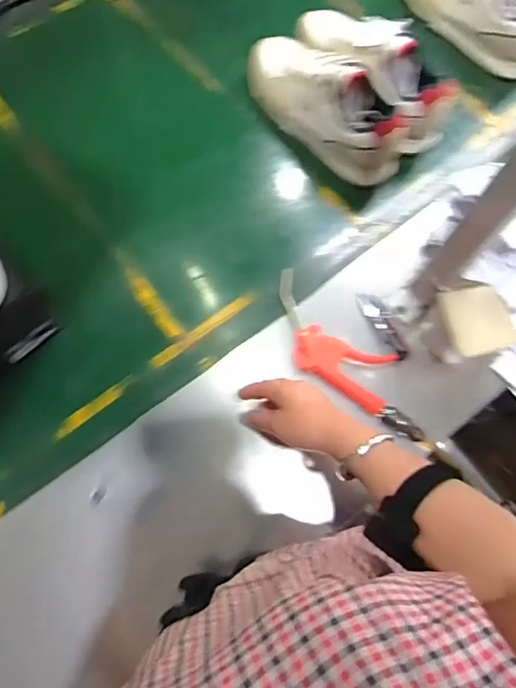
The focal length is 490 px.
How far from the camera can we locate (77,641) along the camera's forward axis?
1.736 ft

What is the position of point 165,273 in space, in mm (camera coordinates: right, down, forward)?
(-142, -108, 745)

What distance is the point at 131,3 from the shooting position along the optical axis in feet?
2.836

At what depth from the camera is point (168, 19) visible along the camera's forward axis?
0.872m

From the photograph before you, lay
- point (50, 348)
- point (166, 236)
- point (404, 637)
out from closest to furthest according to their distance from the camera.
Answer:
1. point (404, 637)
2. point (50, 348)
3. point (166, 236)

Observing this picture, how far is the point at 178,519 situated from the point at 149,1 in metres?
0.888

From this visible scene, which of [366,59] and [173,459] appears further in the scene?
[366,59]

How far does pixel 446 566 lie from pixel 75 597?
1.280 ft

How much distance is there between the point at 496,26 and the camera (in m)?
0.740

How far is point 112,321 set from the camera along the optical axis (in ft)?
2.302

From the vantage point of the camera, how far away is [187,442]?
59.8 cm

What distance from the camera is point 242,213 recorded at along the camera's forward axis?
756mm

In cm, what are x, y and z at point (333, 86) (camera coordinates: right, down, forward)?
(10.1, -34.5, 64.7)

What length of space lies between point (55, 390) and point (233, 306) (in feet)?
0.887

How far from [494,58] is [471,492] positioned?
0.704 m

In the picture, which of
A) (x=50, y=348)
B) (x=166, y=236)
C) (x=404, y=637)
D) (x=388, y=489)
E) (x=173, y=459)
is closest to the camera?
(x=404, y=637)

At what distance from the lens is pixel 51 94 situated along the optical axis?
0.841 m

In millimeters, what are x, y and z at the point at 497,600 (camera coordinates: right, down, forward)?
(155, 166, 337)

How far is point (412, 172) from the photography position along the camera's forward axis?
755mm

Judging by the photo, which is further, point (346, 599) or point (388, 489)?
point (388, 489)

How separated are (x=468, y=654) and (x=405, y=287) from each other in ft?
1.520

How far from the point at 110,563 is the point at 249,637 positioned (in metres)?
0.351

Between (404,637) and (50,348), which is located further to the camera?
(50,348)
